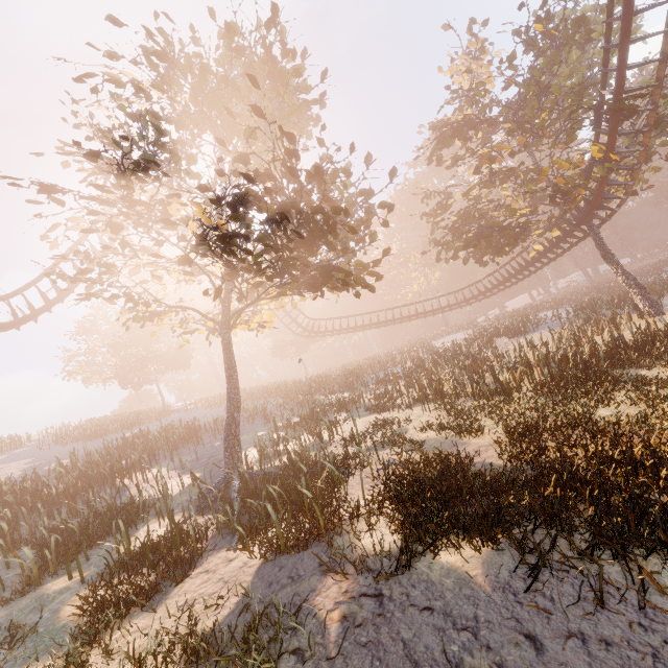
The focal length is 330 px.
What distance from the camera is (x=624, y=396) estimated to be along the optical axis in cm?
1015

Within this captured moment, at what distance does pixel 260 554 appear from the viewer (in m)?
6.43

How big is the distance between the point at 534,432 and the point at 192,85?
44.9 feet

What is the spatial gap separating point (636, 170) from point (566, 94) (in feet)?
18.1

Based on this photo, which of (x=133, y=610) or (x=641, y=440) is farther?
(x=641, y=440)

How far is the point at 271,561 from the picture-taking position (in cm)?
649

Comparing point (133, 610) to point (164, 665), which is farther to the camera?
point (133, 610)

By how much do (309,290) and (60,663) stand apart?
423 inches

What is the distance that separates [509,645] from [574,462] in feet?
13.2

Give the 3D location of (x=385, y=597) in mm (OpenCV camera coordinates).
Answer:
(742, 3785, 4797)

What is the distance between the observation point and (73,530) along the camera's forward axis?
10742 mm

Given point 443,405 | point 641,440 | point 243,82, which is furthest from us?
point 443,405

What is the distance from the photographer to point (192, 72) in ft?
33.7

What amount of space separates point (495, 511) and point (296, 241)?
8186 mm

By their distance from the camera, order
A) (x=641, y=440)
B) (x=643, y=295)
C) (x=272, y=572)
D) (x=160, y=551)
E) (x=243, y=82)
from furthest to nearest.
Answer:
1. (x=643, y=295)
2. (x=243, y=82)
3. (x=160, y=551)
4. (x=641, y=440)
5. (x=272, y=572)

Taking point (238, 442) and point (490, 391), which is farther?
point (490, 391)

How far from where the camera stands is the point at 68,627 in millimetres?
6250

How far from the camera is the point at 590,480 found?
18.3ft

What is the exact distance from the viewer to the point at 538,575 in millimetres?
4102

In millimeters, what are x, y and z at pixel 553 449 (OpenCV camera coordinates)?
(5090, 2672, 7738)

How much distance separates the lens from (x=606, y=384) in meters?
10.5

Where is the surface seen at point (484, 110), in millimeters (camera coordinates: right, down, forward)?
(8777, -13029, 19438)

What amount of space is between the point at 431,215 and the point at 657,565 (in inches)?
958
